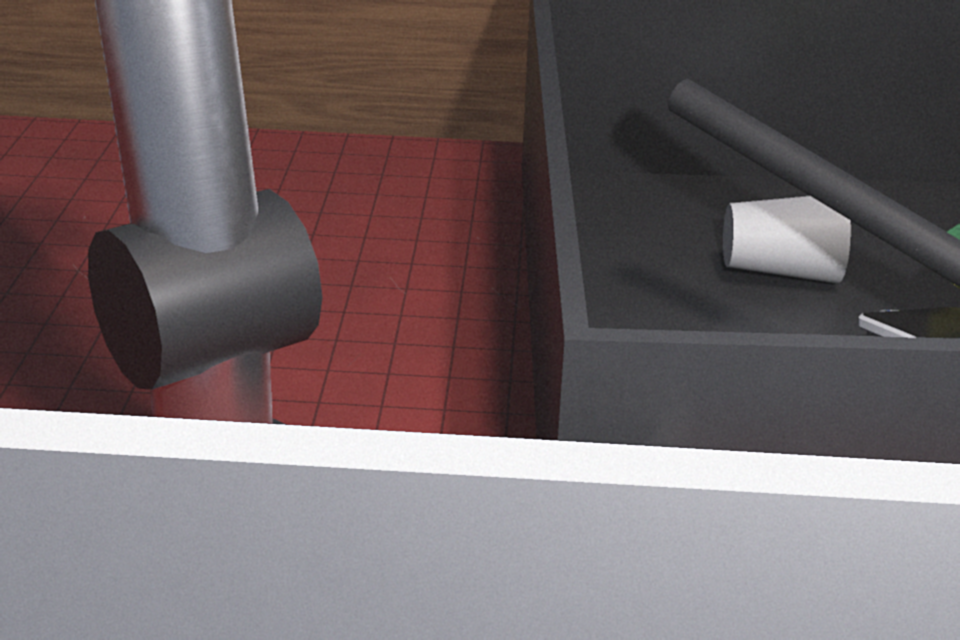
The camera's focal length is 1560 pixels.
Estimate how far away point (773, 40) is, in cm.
128.9
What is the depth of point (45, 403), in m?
1.001
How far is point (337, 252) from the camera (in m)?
1.203
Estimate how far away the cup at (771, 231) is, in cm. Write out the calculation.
Physical span ≈ 9.1 cm
Endpoints: (724, 225), (849, 243)
Apparent span = √((849 - 724)² + (243 - 225)²) = 126 px
Depth = focal length · physical span / apparent span = 1560 · 9.1 / 126 = 112.7 cm
